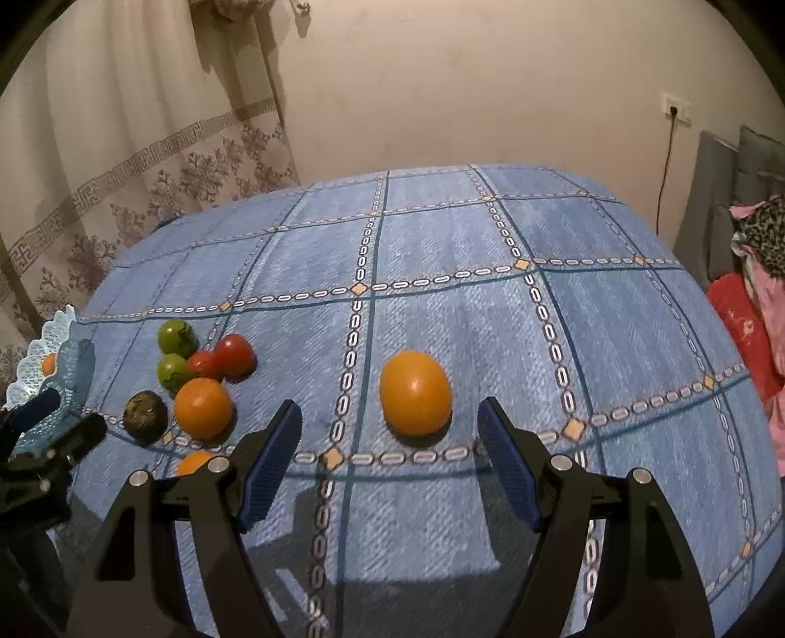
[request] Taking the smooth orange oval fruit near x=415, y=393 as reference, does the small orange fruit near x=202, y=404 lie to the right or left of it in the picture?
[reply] left
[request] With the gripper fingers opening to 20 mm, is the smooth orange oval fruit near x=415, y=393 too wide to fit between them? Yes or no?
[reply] yes
